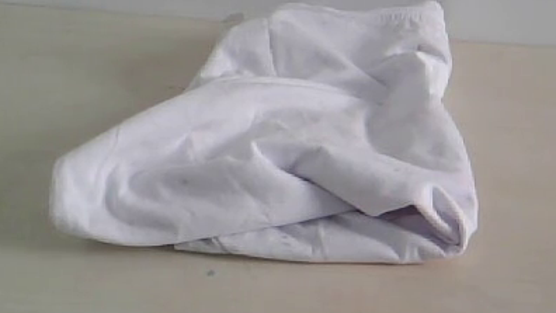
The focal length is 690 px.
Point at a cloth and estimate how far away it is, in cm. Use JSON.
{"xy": [312, 145], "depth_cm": 41.4}
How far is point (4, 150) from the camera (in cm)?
49.7
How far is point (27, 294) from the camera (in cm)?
38.1
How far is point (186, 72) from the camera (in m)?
0.604
